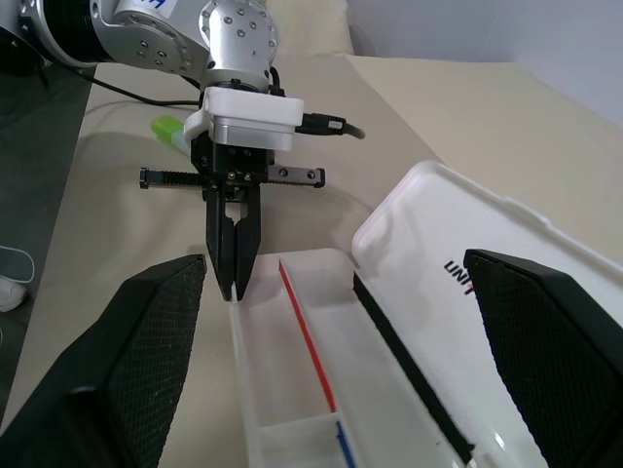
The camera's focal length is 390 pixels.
How far does the camera sit from the spot at 145,392 (m)? Its depth is about 0.065 m.
How far back from the lens is the spot at 555,331 (m)? About 0.067 m from the camera.
How far does the camera sit from the spot at 559,400 (m)? Close to 0.066 m.
Which of these two is further from the camera: the spot at 210,166, the spot at 345,245? The farther one is the spot at 345,245.
Find the distance between the spot at 145,392 and the spot at 559,400. (in m) That's roughly 0.071 m.
depth of the spot at 294,351
(in m) It's 0.230 m away.
how far away is the spot at 199,122 from the camera in this shot
(in m) 0.220 m, roughly.
